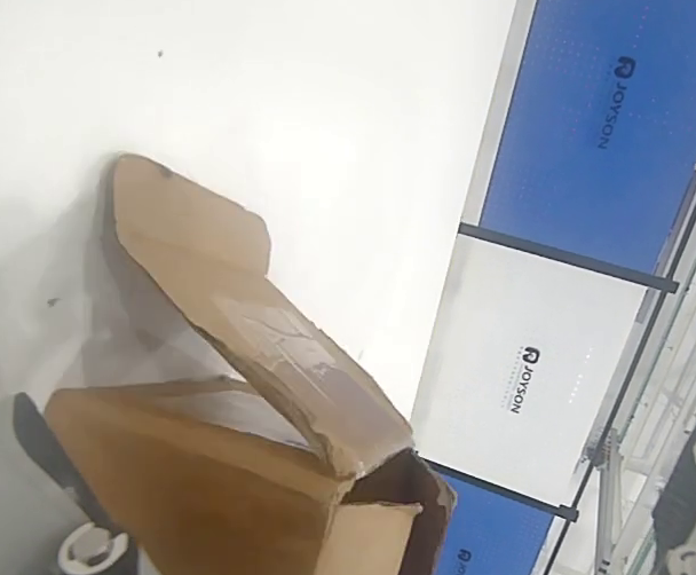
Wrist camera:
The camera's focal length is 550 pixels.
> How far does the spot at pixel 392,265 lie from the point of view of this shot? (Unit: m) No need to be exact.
0.4 metres
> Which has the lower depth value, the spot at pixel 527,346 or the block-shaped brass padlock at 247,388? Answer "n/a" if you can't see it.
n/a
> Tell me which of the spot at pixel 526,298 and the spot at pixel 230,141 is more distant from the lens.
the spot at pixel 526,298
